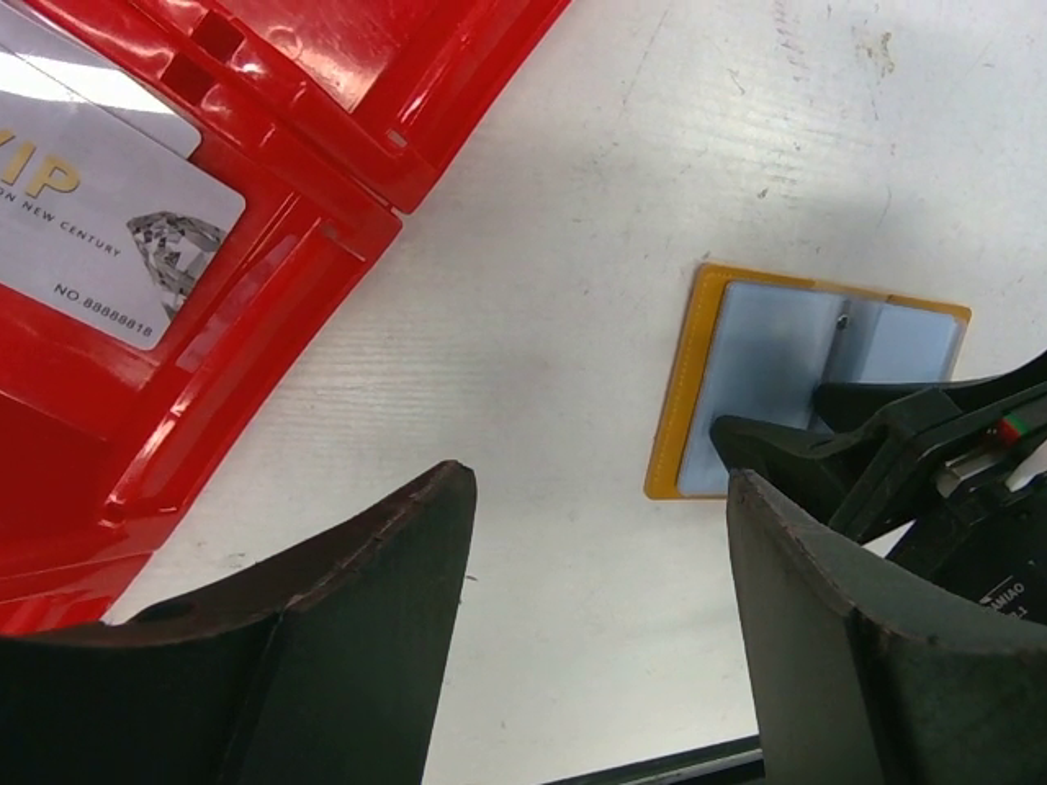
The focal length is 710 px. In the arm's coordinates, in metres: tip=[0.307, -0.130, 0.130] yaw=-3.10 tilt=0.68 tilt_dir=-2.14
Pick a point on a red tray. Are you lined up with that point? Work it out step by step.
Red tray: pixel (97, 417)
Going straight down, the gripper lands at: (467, 342)
Error right in the image ≈ -0.113 m
Error up in the image ≈ -0.008 m
Image right, in the arm's axes = (cos(yaw), sin(yaw)) = (cos(-3.10), sin(-3.10)) = (-0.999, -0.042)
Image up, in the arm's axes = (-sin(yaw), cos(yaw)) = (0.042, -0.999)
Move = error right · image right + error up · image up = -0.113 · (-0.999, -0.042) + (-0.008) · (0.042, -0.999) = (0.113, 0.013) m
Target = tip + move = (0.307, -0.130) + (0.113, 0.013) = (0.420, -0.117) m
Distance to move = √(0.113² + 0.013²) = 0.114 m
Lined up (within 0.02 m)? 0.114 ≥ 0.02, so no
